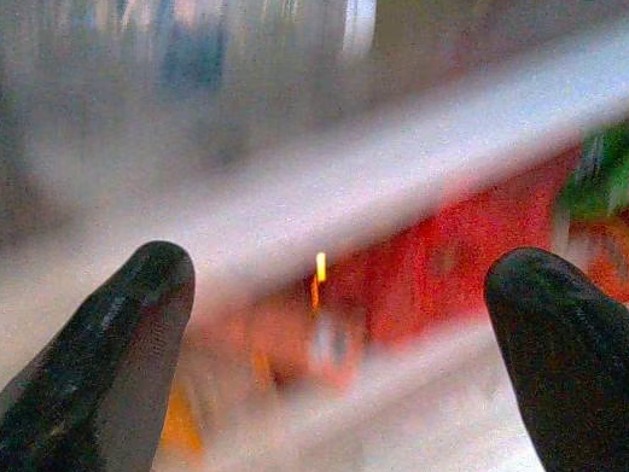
Guess how far the spot at pixel <548, 313> is from the lens. In centimetres, please. No need to be exact. approx. 8 cm
The spot at pixel <186, 415> is how far from the camera (centimetres)? No need to be exact. approx. 30 cm
Has the spot at pixel <194, 449> got more than 10 cm of space between it and the camera? yes
Report the depth value at the spot at pixel <194, 402>. In centimetres, please. No need to be exact. approx. 30 cm
Say the depth of the spot at pixel <359, 327>. In centimetres, please. No need to be exact. approx. 32 cm
does the spot at pixel <462, 467> sit closer to the lens than the spot at pixel <204, 459> does no
